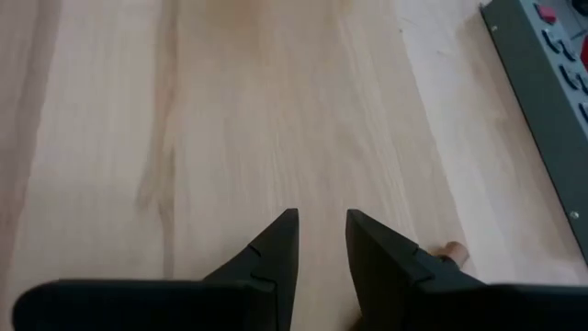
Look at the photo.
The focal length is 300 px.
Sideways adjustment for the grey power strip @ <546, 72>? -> Right: 25.5cm
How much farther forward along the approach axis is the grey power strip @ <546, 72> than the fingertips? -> 23.5cm
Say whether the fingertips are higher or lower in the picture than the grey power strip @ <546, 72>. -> Lower
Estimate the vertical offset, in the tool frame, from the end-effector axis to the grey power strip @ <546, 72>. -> Up: 4.0cm
